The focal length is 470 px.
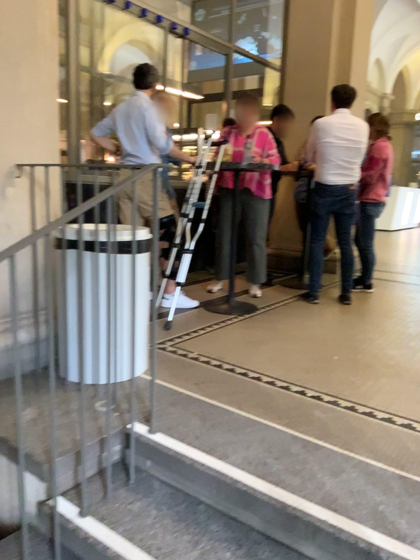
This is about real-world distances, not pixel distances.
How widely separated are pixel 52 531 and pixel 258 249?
115 inches

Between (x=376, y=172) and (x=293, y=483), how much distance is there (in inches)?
138

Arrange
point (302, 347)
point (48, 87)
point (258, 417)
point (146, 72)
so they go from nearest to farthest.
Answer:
point (258, 417) → point (48, 87) → point (302, 347) → point (146, 72)

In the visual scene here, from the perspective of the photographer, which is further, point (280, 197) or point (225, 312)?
point (280, 197)

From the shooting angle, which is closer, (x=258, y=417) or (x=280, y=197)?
(x=258, y=417)

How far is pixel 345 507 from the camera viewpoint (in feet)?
4.59

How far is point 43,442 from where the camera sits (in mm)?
1715

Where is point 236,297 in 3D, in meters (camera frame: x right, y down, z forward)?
(0.22, 0.16, 4.00)

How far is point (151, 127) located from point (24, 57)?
126 cm

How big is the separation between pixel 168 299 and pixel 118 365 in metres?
1.23

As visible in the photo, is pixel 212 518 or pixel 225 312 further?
pixel 225 312

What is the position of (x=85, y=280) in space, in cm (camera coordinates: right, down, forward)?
(-56, 1, 211)

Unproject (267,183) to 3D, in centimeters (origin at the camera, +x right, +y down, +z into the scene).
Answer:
(45, -76, 375)

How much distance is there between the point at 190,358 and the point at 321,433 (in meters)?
0.94

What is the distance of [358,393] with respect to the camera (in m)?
2.21

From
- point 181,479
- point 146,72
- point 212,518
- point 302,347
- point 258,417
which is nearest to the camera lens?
point 212,518

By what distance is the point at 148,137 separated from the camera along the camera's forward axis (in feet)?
11.0

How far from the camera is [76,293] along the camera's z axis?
6.98ft

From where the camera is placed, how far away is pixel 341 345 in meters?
2.89

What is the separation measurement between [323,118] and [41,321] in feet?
9.10

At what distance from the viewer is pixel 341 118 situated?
3.78 metres

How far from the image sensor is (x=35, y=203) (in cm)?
234

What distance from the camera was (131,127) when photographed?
3.40 m
